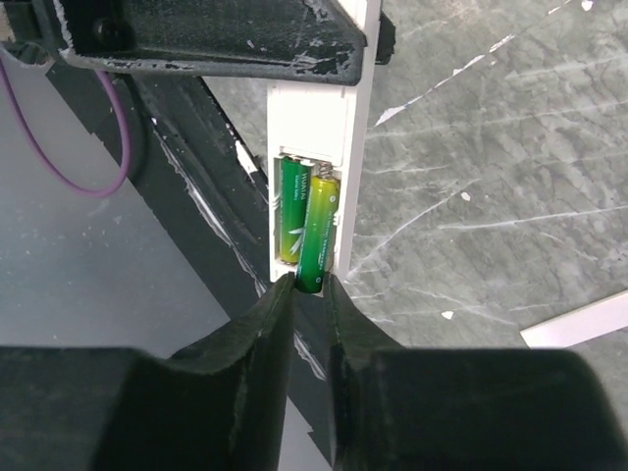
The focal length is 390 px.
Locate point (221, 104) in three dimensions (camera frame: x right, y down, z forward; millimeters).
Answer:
(-84, -109, 325)

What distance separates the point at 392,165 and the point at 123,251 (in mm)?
287

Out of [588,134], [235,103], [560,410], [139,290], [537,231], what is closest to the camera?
[560,410]

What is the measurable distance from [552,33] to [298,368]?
13.83 inches

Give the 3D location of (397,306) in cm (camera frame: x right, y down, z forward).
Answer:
(6.9, 6.6, 34.7)

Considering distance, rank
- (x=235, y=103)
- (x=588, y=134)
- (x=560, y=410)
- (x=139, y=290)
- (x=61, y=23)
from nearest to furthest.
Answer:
(x=560, y=410)
(x=61, y=23)
(x=588, y=134)
(x=235, y=103)
(x=139, y=290)

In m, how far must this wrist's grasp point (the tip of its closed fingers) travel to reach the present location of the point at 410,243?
0.194

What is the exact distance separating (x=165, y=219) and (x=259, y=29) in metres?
0.304

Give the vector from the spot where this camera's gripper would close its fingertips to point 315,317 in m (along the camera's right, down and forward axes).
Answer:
(0.000, 0.062, 0.220)

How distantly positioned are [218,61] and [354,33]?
39 millimetres

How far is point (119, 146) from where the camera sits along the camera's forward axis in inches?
14.09

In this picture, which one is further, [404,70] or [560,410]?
[404,70]

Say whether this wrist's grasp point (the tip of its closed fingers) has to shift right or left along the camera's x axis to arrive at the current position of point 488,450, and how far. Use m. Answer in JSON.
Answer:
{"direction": "right", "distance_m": 0.018}

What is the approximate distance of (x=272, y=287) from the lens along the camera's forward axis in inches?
4.91

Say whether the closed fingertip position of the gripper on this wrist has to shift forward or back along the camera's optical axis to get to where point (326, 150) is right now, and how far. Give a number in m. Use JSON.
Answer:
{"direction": "back", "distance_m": 0.027}

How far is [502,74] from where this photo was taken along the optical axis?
0.882 ft

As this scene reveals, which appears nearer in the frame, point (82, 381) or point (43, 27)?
point (82, 381)

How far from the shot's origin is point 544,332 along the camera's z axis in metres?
0.319

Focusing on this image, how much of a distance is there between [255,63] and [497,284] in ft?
0.928

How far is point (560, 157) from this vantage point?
0.908 ft

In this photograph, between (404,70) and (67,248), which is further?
(67,248)

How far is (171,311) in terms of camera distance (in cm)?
41.0

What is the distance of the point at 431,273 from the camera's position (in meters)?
0.329

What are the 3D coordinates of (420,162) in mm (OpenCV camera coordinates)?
(78, -56, 302)

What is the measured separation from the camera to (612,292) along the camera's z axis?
29.8 cm

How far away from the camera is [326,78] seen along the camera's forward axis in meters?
0.103

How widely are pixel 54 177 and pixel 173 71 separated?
0.364 metres
